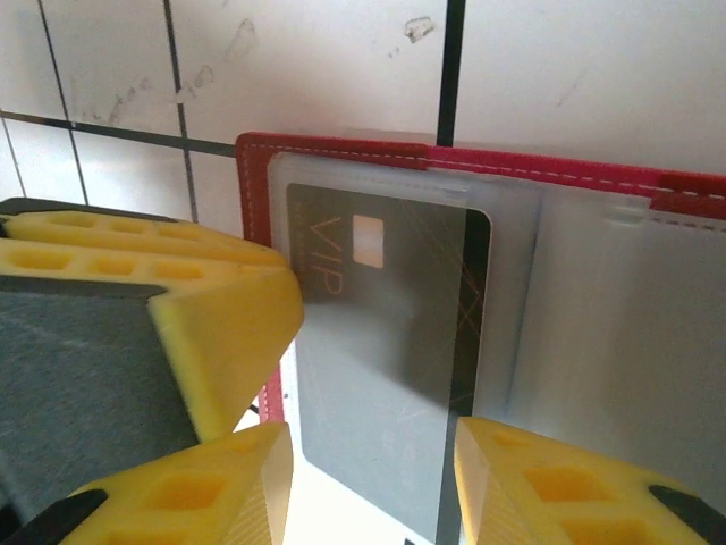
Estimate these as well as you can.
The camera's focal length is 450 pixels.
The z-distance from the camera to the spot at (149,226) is 11.5 centimeters.
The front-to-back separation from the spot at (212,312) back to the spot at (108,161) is 11.0 centimeters.
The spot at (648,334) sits 7.3 centimeters from the camera.
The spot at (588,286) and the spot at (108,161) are 19.8 centimeters apart.
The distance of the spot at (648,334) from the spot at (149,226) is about 11.2 centimeters.
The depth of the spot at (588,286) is 7.6 centimeters.
